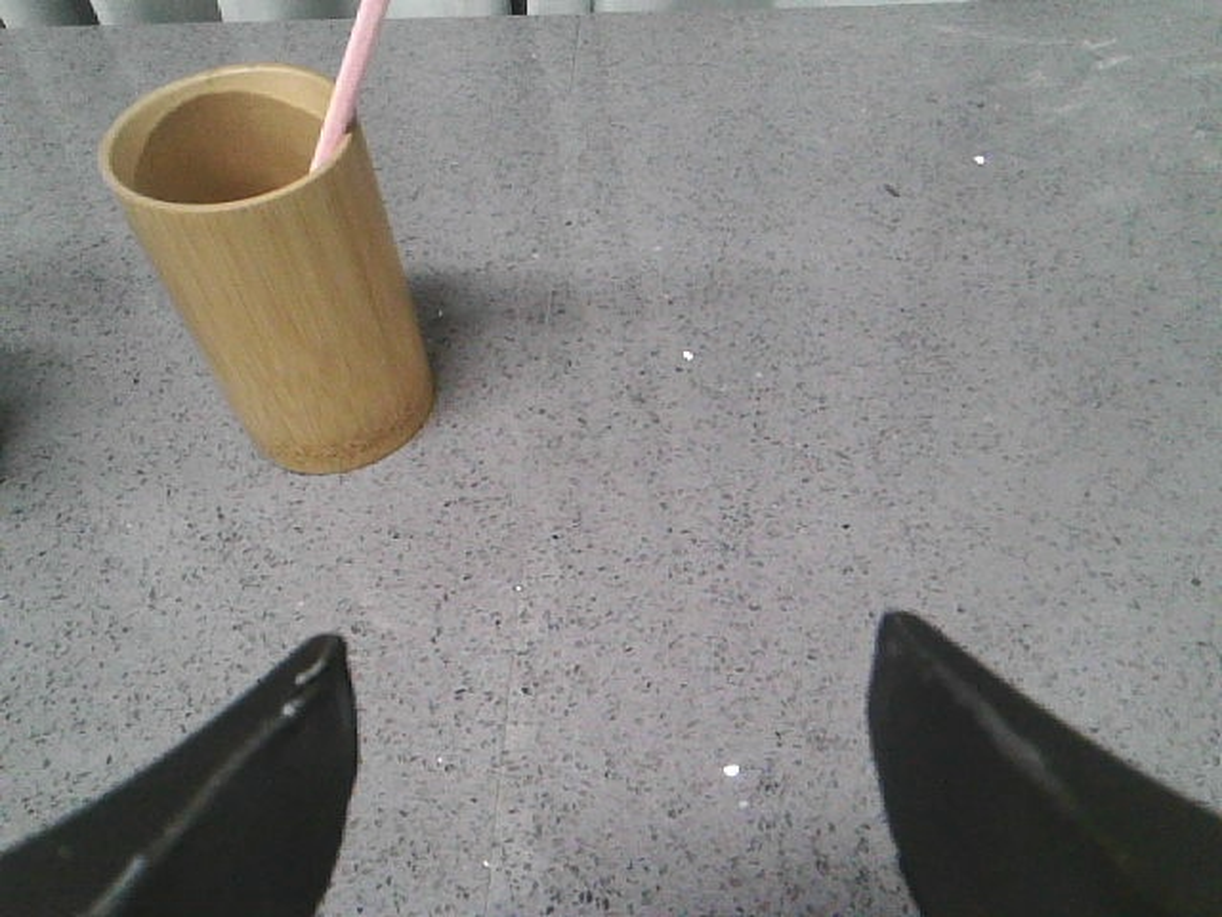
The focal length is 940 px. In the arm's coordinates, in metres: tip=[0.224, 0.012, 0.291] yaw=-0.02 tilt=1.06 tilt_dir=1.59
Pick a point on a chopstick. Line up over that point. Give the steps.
Chopstick: pixel (346, 86)
Going straight down, the gripper lands: below the picture
Offset right in the picture ≈ -0.082 m
Offset up in the picture ≈ 0.212 m
Picture right, in the arm's axes = (cos(yaw), sin(yaw)) = (cos(-0.02), sin(-0.02)) = (1.000, -0.020)
Picture up, in the arm's axes = (-sin(yaw), cos(yaw)) = (0.020, 1.000)
Move = offset right × picture right + offset up × picture up = -0.082 × (1.000, -0.020) + 0.212 × (0.020, 1.000) = (-0.078, 0.214) m
Target = tip + move = (0.224, 0.012) + (-0.078, 0.214) = (0.146, 0.226) m
Length of the move = √((-0.078)² + 0.214²) = 0.228 m
Lined up before the move (within 0.02 m)? 0.228 ≥ 0.02, so no
